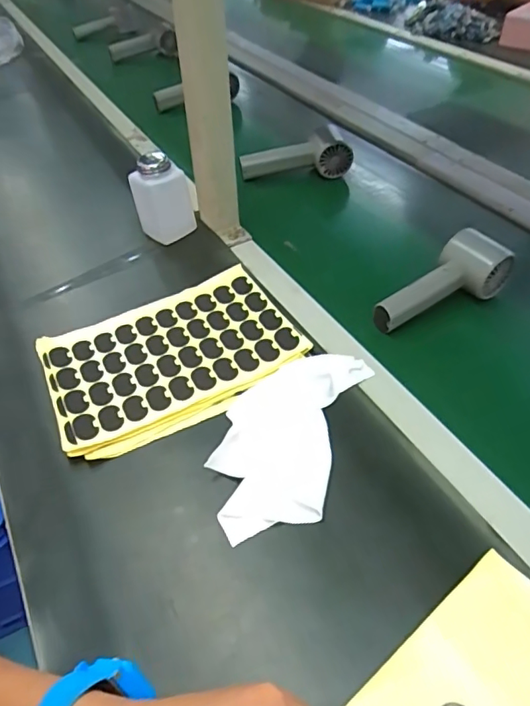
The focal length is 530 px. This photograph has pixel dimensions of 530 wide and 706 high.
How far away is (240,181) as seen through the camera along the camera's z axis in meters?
0.758

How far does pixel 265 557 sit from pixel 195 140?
1.530ft

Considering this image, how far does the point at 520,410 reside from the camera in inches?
17.72

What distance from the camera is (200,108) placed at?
588 mm

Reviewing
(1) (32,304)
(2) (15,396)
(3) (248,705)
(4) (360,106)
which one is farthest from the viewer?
(4) (360,106)

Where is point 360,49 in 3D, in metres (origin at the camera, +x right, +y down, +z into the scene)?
(0.270, -0.862, 1.491)

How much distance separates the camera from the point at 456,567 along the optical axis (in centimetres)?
35.1

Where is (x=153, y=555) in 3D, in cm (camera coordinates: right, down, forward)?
(-8.0, 14.5, 37.7)

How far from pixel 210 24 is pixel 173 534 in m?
0.471

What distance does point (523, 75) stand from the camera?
1.005 meters

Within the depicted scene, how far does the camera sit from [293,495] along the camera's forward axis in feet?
1.290

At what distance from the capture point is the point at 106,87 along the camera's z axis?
127.0 cm

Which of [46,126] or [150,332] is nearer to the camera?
[150,332]

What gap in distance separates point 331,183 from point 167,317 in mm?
362

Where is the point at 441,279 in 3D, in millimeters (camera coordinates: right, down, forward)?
(178, -74, 530)

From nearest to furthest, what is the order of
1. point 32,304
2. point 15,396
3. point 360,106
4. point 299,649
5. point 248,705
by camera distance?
1. point 248,705
2. point 299,649
3. point 15,396
4. point 32,304
5. point 360,106

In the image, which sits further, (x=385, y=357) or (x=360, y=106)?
(x=360, y=106)

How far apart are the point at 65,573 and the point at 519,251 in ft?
1.849

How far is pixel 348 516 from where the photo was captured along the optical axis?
0.386 metres

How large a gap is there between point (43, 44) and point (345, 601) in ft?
4.762

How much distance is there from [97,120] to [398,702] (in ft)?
3.254

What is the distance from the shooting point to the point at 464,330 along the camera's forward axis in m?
0.516

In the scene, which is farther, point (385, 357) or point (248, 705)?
point (385, 357)
